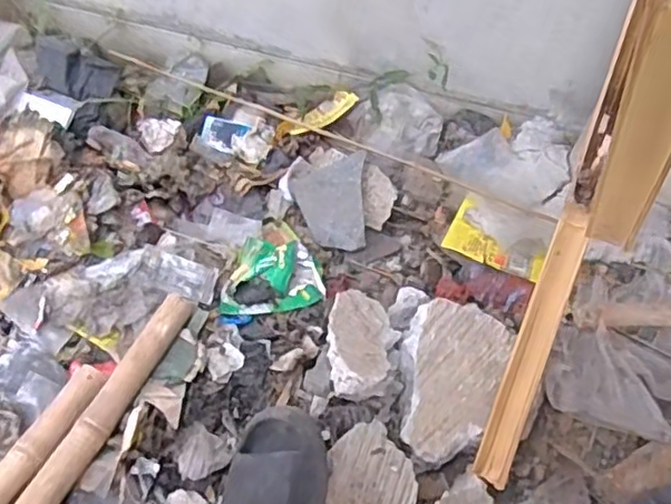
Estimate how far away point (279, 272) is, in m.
0.981
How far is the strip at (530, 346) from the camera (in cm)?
76.2
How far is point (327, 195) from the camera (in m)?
1.036
